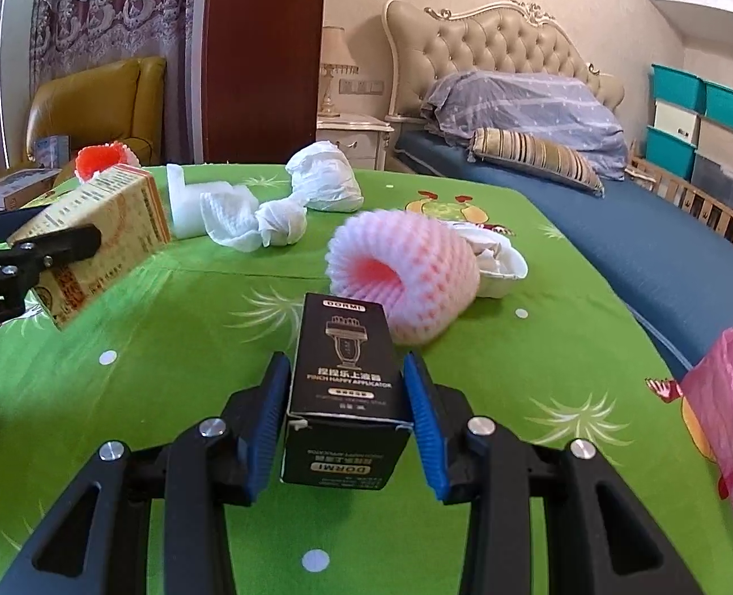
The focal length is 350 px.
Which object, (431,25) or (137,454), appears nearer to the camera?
(137,454)

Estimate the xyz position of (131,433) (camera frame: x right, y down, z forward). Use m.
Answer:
(-0.113, 0.069, 0.133)

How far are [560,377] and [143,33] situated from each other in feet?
6.977

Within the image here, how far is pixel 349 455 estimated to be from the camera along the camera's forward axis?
105mm

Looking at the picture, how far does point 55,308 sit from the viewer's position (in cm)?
13.5

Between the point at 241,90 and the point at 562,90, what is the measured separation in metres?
1.736

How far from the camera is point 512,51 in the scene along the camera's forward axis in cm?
164.9

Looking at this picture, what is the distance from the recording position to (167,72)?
1280mm

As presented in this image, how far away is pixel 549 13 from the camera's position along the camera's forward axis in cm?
157.2

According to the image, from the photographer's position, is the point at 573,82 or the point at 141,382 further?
the point at 573,82

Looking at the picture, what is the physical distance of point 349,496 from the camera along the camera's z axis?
0.425 feet

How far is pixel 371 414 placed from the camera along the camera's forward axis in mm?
102

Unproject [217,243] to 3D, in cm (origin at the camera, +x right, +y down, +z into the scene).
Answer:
(-13.1, -4.7, 28.7)

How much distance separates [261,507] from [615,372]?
0.230m

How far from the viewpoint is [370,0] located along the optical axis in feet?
4.734

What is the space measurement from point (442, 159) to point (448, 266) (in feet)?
4.556

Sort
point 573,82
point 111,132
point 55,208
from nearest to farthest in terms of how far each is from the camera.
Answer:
point 55,208, point 111,132, point 573,82

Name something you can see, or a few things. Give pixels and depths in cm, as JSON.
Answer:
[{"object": "small black box", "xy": [344, 402], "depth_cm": 10.4}, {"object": "bed", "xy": [633, 232], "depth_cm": 83.0}, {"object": "yellow armchair", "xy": [89, 113], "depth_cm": 106.4}, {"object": "white foam block", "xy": [182, 206], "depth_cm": 27.6}]
